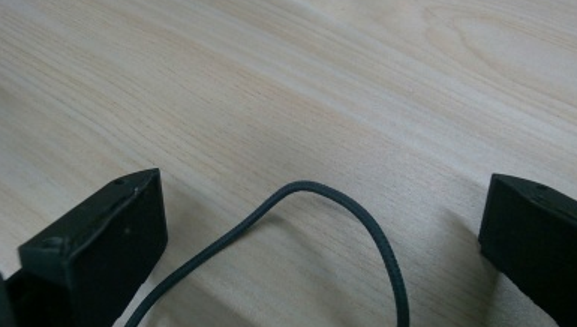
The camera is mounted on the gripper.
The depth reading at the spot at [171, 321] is 0.090 m.
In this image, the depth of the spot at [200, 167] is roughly 0.111 m.
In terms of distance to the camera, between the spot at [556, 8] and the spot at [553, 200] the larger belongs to the spot at [556, 8].
